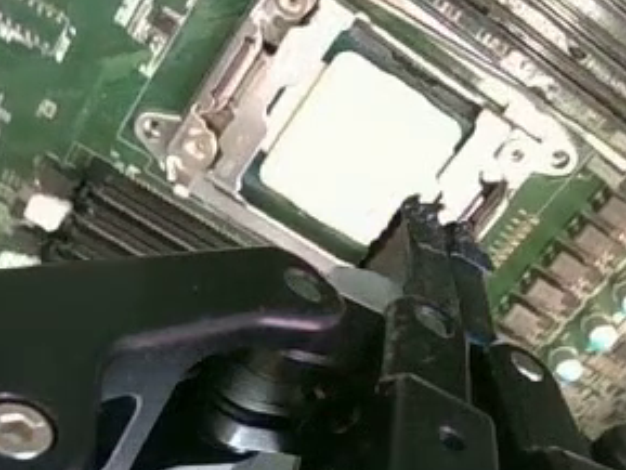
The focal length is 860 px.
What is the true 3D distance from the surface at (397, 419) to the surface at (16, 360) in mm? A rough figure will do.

The 3D distance between the surface at (397, 419) and the surface at (16, 360) comes to 38 millimeters.

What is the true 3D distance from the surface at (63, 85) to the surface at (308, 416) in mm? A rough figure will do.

The 3D distance between the surface at (63, 85) and the surface at (308, 416) comes to 149 millimeters.

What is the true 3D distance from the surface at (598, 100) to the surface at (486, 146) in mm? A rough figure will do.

The 3D distance between the surface at (598, 100) and the surface at (486, 146) comes to 31 millimeters.

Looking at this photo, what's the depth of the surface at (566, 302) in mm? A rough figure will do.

The estimated depth of the surface at (566, 302) from the camera is 249 millimeters.

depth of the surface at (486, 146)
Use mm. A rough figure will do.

The estimated depth of the surface at (486, 146) from the camera is 223 millimeters.

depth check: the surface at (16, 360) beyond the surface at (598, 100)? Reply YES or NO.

NO

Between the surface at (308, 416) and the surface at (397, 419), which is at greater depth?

Between the surface at (308, 416) and the surface at (397, 419), the greater distance from the camera belongs to the surface at (308, 416).

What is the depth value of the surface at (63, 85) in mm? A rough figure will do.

The camera sees the surface at (63, 85) at a depth of 231 millimeters.

